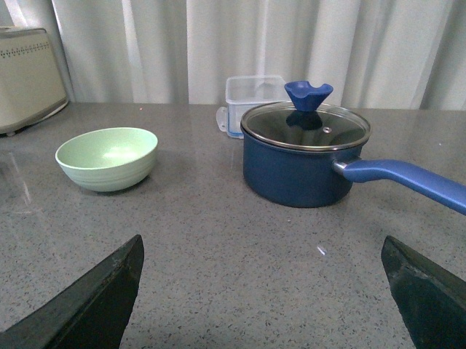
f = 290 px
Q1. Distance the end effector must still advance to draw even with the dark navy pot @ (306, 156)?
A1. about 22.5 cm

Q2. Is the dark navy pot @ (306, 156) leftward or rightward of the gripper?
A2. right

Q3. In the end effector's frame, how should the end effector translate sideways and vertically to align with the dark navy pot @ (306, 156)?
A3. 7.5 cm right, then 7.6 cm down

